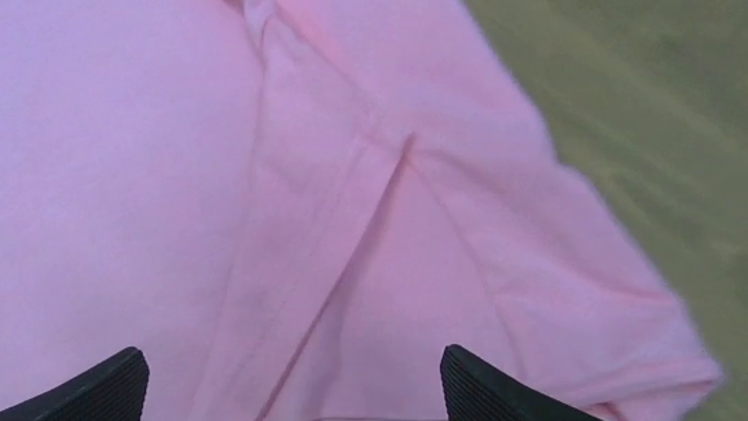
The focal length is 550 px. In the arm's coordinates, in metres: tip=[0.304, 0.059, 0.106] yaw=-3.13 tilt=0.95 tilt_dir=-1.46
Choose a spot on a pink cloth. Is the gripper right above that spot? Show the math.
Pink cloth: at (270, 171)
Going straight down, the gripper lands at: (328, 346)
Gap right in the picture ≈ -0.026 m
Gap up in the picture ≈ 0.080 m
Picture right, in the arm's axes = (cos(yaw), sin(yaw)) = (cos(-3.13), sin(-3.13)) = (-1.000, -0.012)
Picture up, in the arm's axes = (-sin(yaw), cos(yaw)) = (0.012, -1.000)
Move = gap right × picture right + gap up × picture up = -0.026 × (-1.000, -0.012) + 0.080 × (0.012, -1.000) = (0.027, -0.080) m
New position = tip + move = (0.304, 0.059) + (0.027, -0.080) = (0.331, -0.021) m
Length of the move = √(0.027² + (-0.080)²) = 0.084 m
Lined up (within 0.02 m)? 0.084 ≥ 0.02, so no
